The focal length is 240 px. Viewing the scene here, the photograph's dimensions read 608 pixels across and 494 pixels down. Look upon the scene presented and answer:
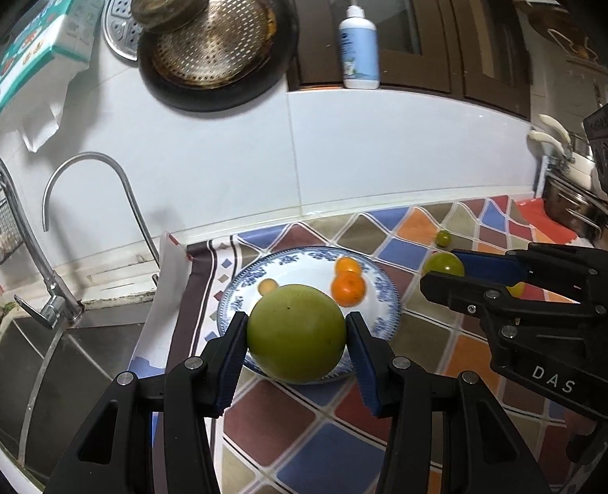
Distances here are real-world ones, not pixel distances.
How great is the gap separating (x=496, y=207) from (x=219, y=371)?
600 millimetres

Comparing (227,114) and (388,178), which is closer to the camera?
(227,114)

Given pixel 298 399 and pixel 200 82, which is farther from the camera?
pixel 200 82

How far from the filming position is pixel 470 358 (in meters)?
0.191

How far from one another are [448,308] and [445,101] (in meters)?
0.360

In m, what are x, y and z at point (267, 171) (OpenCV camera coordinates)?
(-0.055, -0.116, 0.354)

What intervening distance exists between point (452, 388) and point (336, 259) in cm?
28.6

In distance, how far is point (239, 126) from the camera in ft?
1.016

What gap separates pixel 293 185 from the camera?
0.375m

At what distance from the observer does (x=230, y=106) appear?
28.4 centimetres

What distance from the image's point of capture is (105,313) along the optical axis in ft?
1.043

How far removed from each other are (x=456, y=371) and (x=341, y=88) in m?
0.397

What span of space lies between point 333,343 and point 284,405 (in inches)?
5.29

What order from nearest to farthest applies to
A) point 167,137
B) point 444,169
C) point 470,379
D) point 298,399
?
point 470,379, point 298,399, point 167,137, point 444,169

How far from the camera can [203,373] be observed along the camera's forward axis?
0.069 m

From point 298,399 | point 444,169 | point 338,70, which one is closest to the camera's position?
point 298,399

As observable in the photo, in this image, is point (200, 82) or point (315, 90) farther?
point (315, 90)

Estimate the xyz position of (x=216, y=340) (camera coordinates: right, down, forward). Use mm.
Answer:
(-36, 38, 90)

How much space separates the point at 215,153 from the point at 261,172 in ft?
0.250

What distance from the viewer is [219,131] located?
0.307m

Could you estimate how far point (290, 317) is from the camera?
0.098 meters

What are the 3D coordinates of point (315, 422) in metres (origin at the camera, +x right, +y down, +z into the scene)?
(0.011, 0.150, 0.168)

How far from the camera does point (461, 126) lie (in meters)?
0.359
